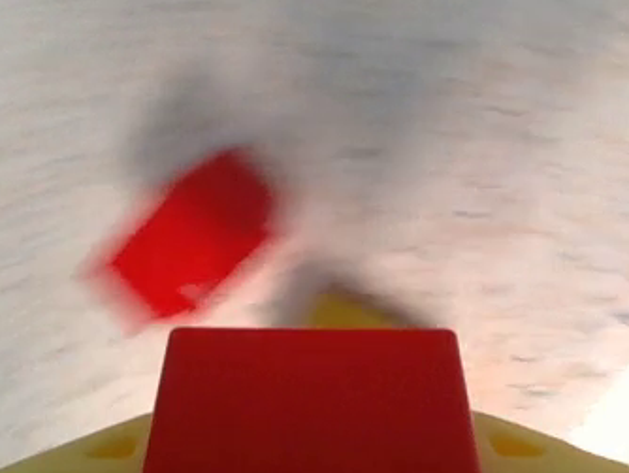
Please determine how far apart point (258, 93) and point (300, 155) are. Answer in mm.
~17 millimeters
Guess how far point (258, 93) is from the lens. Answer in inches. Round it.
~6 inches
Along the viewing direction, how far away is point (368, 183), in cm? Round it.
~16 centimeters
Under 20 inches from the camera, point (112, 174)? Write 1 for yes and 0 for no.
1
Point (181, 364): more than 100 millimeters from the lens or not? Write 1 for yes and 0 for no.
0
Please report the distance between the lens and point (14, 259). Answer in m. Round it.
~0.21 meters
